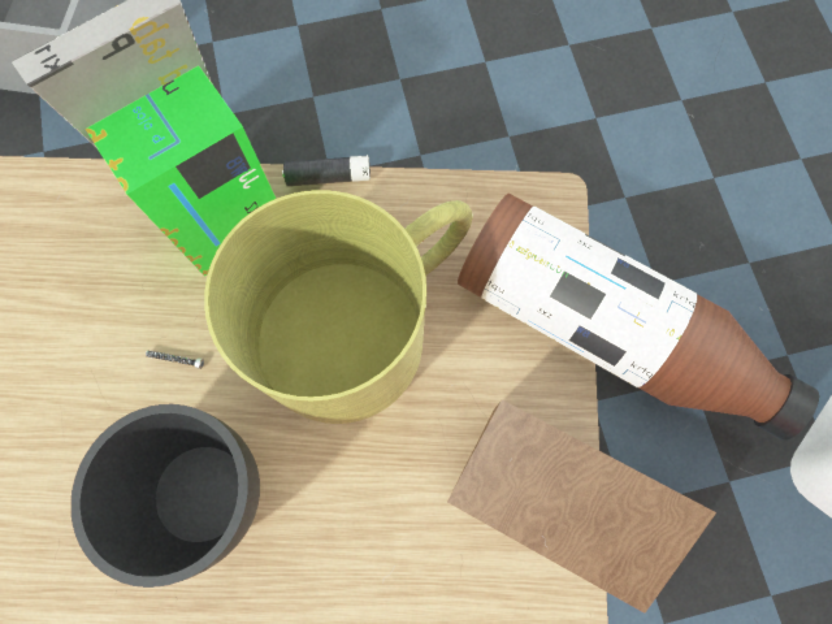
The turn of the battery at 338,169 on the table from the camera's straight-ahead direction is 86°.
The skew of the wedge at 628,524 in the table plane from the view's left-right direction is 28°.
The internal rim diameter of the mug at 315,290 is 0.091 m.
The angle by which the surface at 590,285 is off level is 11°.
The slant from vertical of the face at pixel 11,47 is 0°.
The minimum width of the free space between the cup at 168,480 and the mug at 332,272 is 0.022 m.
